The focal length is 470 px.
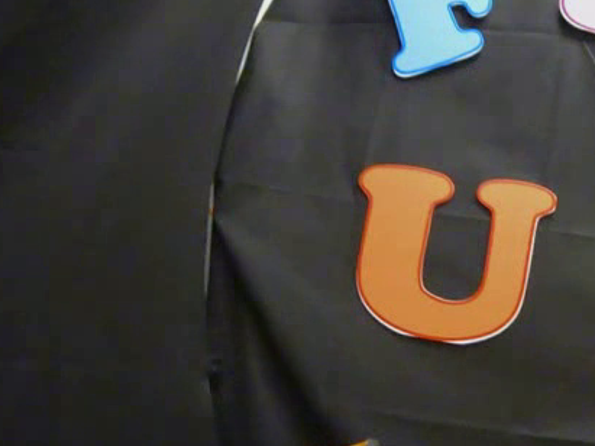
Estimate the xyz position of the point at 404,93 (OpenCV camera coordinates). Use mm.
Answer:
(192, -286, 855)

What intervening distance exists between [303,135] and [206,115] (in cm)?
20.3

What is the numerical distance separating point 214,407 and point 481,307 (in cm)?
61.1

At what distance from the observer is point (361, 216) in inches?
33.89

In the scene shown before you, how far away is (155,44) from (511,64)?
679 millimetres

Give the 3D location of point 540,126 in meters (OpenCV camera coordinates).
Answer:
(0.417, -0.204, 0.723)

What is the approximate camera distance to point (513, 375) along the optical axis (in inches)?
25.66

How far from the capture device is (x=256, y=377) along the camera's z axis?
0.89 meters

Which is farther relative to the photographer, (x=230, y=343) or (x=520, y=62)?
(x=230, y=343)

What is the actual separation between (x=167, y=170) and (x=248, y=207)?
0.597 ft

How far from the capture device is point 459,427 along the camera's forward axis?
675 millimetres

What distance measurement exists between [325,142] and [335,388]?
0.52 meters

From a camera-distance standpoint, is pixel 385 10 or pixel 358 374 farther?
pixel 385 10

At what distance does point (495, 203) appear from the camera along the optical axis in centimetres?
73.3

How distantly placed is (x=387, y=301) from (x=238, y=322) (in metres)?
0.31

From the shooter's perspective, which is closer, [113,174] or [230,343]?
[113,174]

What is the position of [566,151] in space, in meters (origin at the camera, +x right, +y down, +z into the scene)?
(0.455, -0.151, 0.694)

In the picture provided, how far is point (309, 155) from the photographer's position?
0.90m

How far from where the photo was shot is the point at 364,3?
3.069 ft

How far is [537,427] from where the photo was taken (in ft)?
2.01

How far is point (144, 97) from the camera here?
2.608 ft
